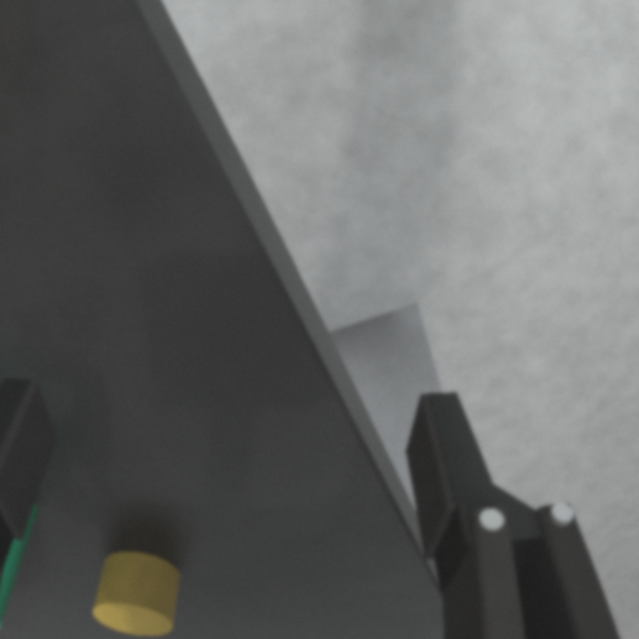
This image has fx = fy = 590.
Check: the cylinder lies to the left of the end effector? yes
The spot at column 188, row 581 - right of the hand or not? no
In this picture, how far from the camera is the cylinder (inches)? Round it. 10
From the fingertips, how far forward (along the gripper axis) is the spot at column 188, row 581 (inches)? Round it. 2
